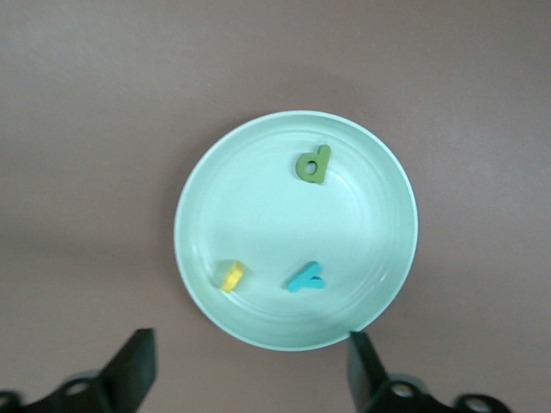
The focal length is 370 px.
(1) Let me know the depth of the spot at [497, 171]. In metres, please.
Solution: I'd estimate 0.338 m.
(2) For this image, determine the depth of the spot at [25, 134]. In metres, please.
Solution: Around 0.287 m.
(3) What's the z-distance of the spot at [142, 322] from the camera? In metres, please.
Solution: I'd estimate 0.322 m.
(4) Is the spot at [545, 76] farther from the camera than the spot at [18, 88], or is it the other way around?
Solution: The spot at [545, 76] is farther.
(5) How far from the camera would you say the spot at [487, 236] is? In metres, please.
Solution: Around 0.347 m.
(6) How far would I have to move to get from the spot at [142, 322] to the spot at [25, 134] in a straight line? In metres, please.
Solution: Looks like 0.179 m.
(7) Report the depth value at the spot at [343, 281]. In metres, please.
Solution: It's 0.332 m away.
